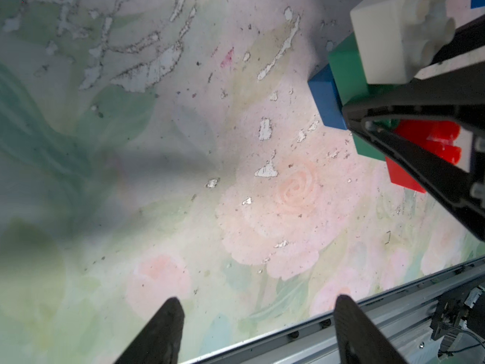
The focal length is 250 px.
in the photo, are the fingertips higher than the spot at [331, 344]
Yes.
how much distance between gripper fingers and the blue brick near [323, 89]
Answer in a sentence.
The blue brick near [323, 89] sits 108 mm from the gripper's fingertips.
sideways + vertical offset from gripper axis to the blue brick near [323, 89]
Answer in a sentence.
The sideways and vertical offset from the gripper's axis to the blue brick near [323, 89] is 38 mm to the right and 57 mm up.
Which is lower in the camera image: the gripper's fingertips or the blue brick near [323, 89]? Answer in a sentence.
The gripper's fingertips are lower in the camera image.
